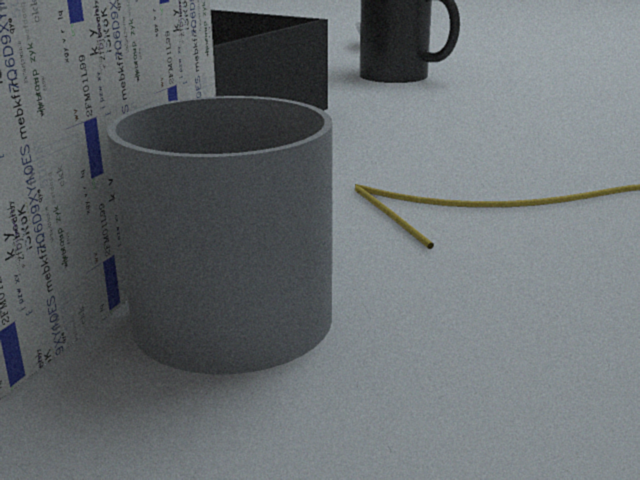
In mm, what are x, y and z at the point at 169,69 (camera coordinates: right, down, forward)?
(-69, -78, 346)

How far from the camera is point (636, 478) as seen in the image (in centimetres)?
23.6

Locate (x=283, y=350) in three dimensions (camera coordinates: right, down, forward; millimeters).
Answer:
(-14, 43, 293)

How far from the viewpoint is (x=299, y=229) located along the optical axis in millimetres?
278

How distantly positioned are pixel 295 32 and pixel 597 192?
0.262 meters

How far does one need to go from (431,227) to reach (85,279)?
0.191m

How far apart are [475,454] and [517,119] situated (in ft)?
1.386

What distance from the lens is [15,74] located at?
0.258 m

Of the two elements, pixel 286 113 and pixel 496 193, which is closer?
pixel 286 113

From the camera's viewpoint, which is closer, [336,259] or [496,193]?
[336,259]

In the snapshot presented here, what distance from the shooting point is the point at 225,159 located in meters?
0.254

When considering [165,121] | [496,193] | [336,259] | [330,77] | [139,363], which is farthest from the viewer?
[330,77]

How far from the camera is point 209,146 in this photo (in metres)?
0.336

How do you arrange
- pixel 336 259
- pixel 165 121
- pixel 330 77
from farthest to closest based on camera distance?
pixel 330 77
pixel 336 259
pixel 165 121

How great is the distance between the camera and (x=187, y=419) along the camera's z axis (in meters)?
0.264

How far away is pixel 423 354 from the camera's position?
30.1 centimetres

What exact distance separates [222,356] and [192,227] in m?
0.053

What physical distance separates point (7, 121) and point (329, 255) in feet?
0.420

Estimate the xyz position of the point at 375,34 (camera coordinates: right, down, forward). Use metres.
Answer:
(0.053, -0.198, 0.730)

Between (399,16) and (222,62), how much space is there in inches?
10.23

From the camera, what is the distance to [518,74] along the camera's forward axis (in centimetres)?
77.5

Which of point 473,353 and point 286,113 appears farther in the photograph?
point 286,113

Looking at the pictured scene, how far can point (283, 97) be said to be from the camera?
59.0 cm
